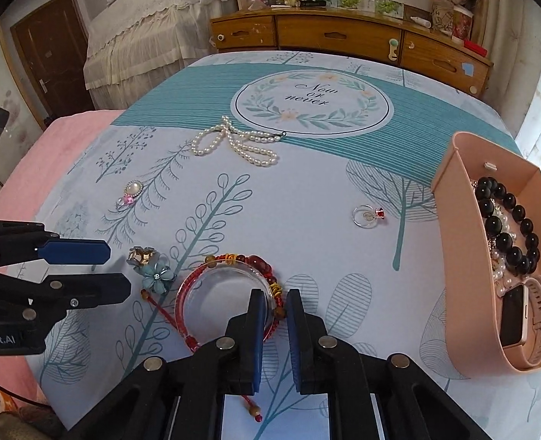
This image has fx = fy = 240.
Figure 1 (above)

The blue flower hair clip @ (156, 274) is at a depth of 13.6 cm.
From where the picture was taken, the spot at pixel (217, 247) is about 15.4 cm away.
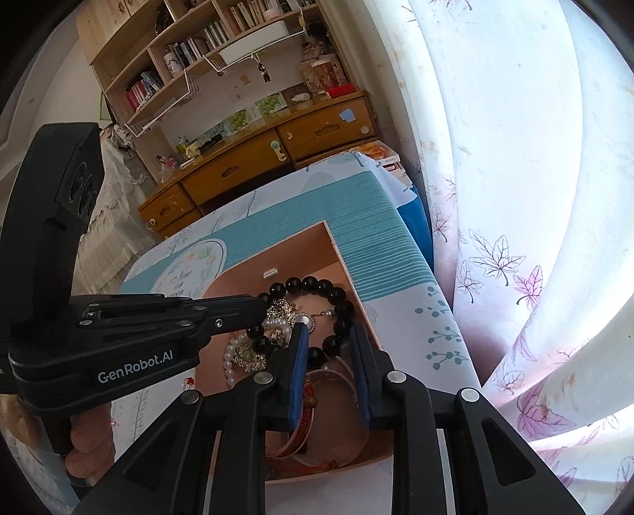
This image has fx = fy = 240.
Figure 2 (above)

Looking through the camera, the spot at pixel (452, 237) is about 52.3 cm away.
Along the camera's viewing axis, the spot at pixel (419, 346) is 15.3 cm out.
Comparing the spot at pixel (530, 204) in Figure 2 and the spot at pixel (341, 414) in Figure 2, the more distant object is the spot at pixel (530, 204) in Figure 2.
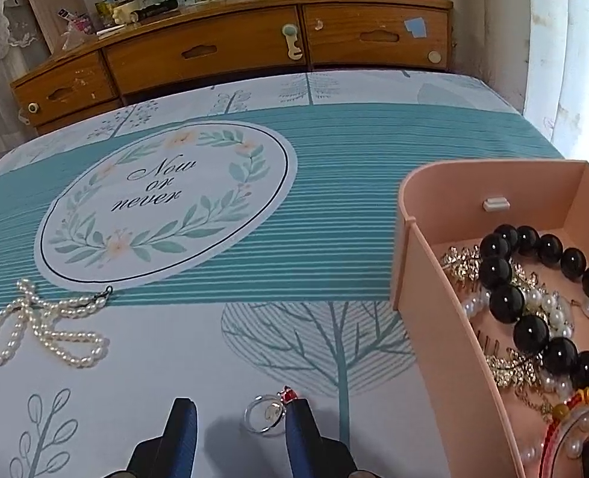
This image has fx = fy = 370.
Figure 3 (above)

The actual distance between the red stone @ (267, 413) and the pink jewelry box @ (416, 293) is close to 7.0 cm.
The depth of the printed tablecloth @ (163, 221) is 22.1 cm.
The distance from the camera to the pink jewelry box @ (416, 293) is 12.8 cm.
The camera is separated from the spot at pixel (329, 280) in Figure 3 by 17.1 cm.
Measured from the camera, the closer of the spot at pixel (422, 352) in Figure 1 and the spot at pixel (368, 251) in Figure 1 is the spot at pixel (422, 352) in Figure 1.
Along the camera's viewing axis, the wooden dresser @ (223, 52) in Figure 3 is 81.5 cm out.
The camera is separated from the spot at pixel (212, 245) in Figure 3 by 19.8 cm.
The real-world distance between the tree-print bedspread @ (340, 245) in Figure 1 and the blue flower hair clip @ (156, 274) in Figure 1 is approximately 12.0 cm.
